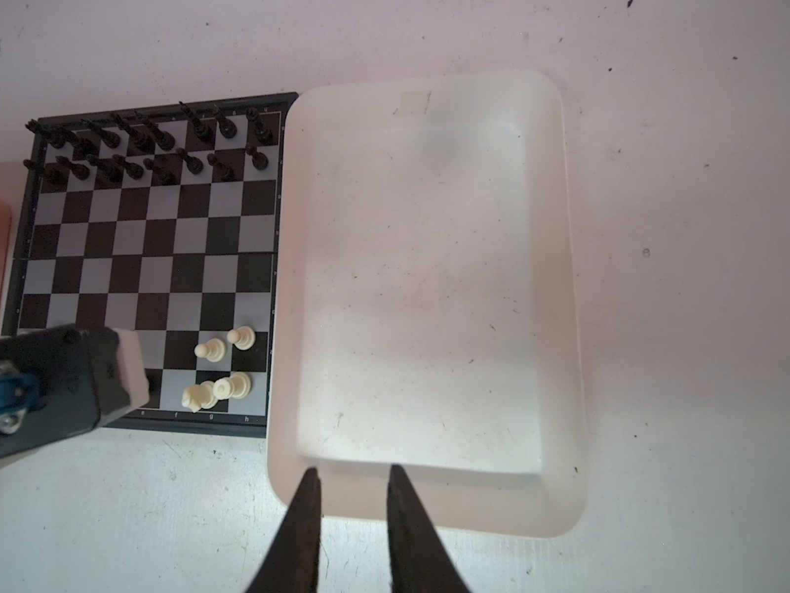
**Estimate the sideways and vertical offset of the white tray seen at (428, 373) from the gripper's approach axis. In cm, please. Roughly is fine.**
right: 6 cm, down: 7 cm

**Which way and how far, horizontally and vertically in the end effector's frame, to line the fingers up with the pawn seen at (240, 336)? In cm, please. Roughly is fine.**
left: 7 cm, down: 4 cm

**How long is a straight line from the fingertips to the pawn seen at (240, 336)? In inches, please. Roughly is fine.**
6 in

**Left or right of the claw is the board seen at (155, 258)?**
left

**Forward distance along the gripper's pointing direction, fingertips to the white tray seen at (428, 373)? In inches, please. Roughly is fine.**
5 in

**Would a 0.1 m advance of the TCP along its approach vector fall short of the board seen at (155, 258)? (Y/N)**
Y

